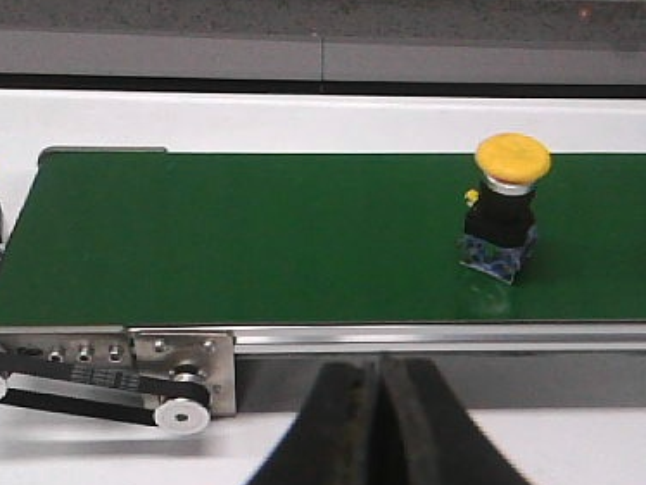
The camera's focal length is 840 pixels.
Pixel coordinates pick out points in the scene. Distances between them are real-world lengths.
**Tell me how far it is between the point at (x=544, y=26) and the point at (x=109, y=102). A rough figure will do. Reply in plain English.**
It comes to 36 cm.

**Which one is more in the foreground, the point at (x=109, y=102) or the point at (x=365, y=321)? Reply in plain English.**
The point at (x=365, y=321) is closest.

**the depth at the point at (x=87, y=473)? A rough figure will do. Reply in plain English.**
The point at (x=87, y=473) sits about 45 cm away.

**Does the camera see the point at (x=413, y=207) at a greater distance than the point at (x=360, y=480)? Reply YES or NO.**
YES

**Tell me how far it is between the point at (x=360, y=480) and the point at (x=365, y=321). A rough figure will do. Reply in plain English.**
35 cm

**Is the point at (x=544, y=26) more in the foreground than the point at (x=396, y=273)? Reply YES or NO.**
NO

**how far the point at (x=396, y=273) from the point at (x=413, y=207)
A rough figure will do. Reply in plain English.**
Around 6 cm, point to point.

